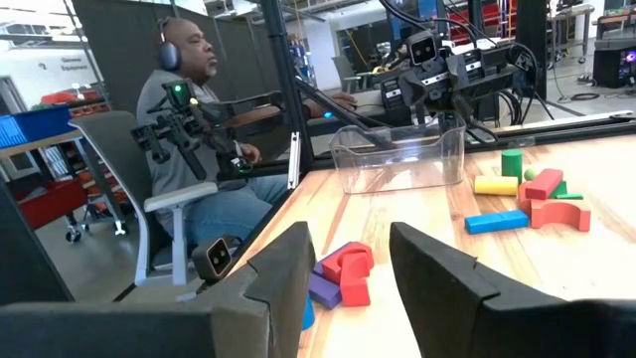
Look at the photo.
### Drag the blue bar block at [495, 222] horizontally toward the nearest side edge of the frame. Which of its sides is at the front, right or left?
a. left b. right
b.

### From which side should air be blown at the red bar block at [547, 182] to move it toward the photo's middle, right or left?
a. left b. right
b.

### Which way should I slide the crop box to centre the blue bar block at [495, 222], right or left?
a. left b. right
b.

